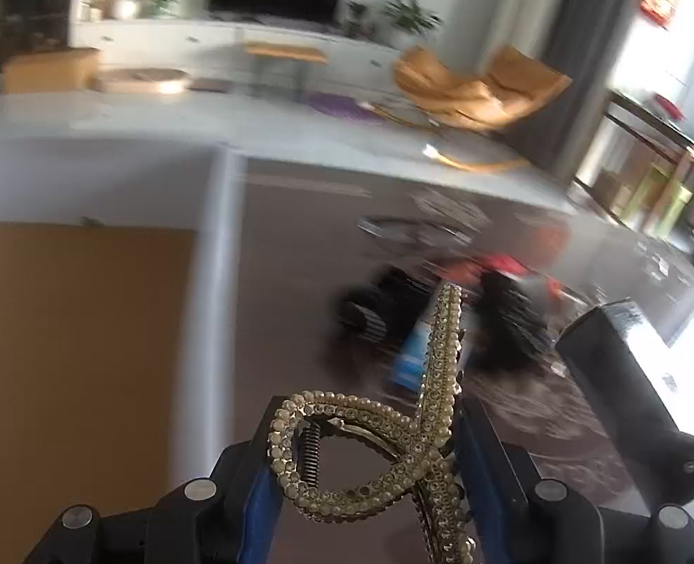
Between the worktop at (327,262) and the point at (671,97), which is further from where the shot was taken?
The point at (671,97) is more distant.
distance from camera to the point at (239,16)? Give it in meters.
The camera is 2.42 meters from the point at (239,16).
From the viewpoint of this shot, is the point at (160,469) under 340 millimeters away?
Yes
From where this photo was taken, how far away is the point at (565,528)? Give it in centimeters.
Roughly 6 centimeters.
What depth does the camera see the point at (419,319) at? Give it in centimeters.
About 36 centimeters.
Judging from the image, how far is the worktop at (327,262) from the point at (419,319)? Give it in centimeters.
It's about 13 centimeters.
